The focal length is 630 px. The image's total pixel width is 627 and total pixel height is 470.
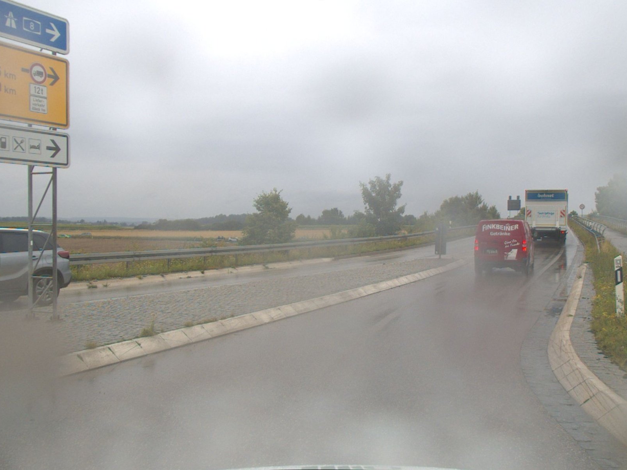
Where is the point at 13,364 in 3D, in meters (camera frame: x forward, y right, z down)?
(6.56, -3.10, 1.27)

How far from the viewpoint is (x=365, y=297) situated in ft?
50.3

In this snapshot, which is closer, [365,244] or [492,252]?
[492,252]

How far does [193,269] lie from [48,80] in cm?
1482

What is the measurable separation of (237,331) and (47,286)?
574cm

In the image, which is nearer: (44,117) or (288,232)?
(44,117)

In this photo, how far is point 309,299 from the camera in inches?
524

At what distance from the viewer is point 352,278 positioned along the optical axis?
18059 mm

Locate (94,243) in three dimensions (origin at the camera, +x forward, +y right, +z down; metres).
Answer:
(9.59, -3.31, 0.12)

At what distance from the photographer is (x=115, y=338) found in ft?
27.4

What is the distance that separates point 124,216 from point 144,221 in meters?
0.31

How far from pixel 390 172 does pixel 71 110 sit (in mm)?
42316

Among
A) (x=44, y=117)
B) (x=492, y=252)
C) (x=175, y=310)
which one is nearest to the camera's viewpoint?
(x=44, y=117)

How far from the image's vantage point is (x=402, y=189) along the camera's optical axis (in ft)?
166

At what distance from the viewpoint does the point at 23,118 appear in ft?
28.8

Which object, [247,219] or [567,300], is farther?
[247,219]

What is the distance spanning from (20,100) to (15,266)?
535cm

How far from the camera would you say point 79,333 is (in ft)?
28.9

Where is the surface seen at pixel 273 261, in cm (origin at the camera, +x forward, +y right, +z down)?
(2819, -177, 112)

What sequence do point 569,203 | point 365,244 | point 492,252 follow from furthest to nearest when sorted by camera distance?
1. point 569,203
2. point 365,244
3. point 492,252

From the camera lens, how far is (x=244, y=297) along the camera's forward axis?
13.3 meters

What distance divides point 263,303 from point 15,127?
5.38m

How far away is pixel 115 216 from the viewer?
9464 mm
